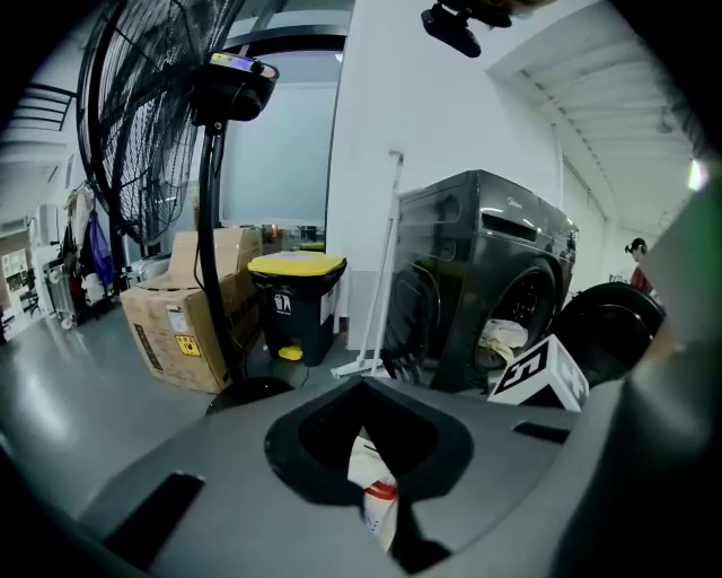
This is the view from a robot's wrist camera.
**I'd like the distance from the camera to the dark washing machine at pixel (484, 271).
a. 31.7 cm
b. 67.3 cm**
a

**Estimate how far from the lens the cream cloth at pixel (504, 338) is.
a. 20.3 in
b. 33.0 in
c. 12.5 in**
a

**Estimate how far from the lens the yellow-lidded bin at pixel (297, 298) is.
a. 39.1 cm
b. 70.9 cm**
b

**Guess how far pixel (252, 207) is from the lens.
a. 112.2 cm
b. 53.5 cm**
a

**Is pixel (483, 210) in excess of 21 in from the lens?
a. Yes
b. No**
b

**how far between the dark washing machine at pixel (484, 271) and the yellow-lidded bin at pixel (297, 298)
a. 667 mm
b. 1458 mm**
a

